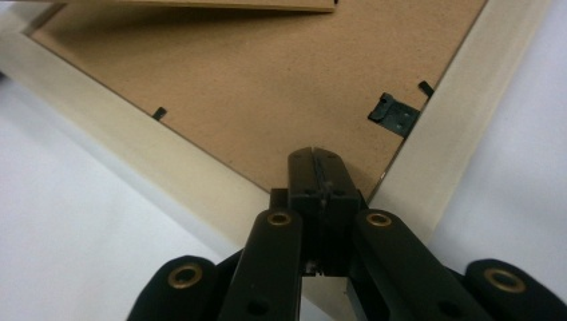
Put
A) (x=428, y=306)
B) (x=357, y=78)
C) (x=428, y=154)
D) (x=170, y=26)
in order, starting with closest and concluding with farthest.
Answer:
(x=428, y=306), (x=428, y=154), (x=357, y=78), (x=170, y=26)

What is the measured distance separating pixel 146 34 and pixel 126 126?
0.187 ft

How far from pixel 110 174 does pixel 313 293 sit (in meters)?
0.11

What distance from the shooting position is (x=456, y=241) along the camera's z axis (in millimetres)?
114

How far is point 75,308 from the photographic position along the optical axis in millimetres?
121

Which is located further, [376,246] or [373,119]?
[373,119]

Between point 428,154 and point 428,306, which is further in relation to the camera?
point 428,154

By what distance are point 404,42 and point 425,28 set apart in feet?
0.04

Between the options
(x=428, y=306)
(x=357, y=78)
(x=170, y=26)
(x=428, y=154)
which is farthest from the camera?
(x=170, y=26)

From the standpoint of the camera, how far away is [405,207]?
104 mm

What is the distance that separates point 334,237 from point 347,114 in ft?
0.21

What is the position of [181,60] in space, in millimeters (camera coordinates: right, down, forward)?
(-52, -51, 149)

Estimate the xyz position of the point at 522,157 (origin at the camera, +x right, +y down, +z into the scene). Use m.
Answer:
(0.103, -0.001, 0.124)

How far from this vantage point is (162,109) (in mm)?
140

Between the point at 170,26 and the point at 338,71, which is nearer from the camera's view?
the point at 338,71

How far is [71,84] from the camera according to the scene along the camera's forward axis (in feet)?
0.50

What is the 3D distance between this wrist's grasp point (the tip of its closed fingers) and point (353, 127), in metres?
0.03

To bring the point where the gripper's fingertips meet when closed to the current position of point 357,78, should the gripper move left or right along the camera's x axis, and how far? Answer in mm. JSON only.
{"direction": "right", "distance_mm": 25}

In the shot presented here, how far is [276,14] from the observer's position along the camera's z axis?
0.15m

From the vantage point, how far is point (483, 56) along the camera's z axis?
0.400 feet

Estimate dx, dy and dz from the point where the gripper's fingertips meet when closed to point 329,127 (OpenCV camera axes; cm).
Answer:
(1.0, -2.0, 0.5)

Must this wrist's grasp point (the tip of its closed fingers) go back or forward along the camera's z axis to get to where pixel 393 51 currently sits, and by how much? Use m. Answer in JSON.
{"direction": "forward", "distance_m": 0.022}

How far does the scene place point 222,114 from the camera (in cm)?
13.5

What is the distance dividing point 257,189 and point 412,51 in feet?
0.32

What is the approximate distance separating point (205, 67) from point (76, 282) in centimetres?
11.4

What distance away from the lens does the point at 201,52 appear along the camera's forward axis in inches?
5.89

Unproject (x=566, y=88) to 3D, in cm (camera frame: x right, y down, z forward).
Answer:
(13.1, -3.3, 13.3)
